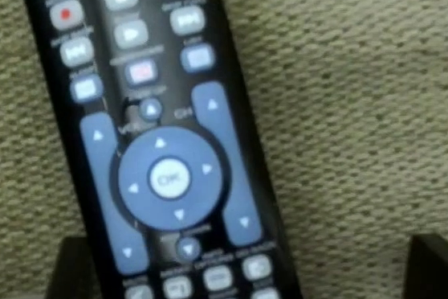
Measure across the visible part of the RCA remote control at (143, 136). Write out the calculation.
Real size ≈ 4.2 cm
Endpoints: (67, 157), (250, 107)
Apparent size = √((250 - 67)² + (157 - 107)²) = 190 px
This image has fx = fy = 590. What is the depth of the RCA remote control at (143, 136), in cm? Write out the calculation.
Distance from the camera = focal length · real size / apparent size = 590 · 4.2 / 190 = 13.0 cm
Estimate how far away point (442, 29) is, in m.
0.155
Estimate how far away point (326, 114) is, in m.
0.152
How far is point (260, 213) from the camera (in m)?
0.130
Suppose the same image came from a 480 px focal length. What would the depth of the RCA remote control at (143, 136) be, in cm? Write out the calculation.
Distance from the camera = focal length · real size / apparent size = 480 · 4.2 / 190 = 10.6 cm
